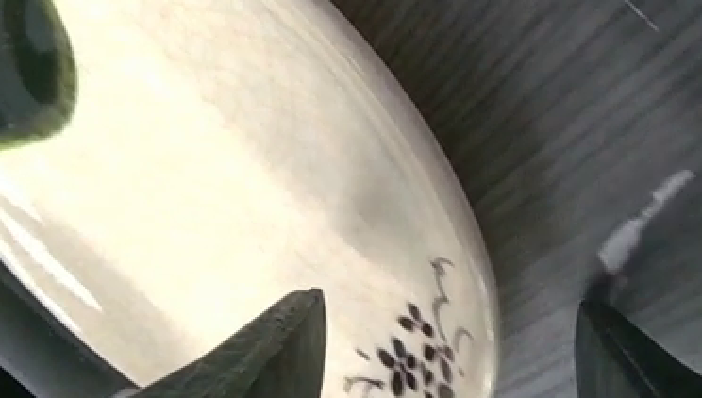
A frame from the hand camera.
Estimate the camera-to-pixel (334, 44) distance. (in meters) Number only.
0.13
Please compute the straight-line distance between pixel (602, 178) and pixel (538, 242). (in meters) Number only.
0.02
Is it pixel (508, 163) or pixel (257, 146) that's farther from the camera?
pixel (257, 146)
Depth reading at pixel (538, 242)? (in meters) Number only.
0.14
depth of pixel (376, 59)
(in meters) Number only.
0.13
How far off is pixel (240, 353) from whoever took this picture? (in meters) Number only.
0.11
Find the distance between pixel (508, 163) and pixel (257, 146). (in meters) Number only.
0.05
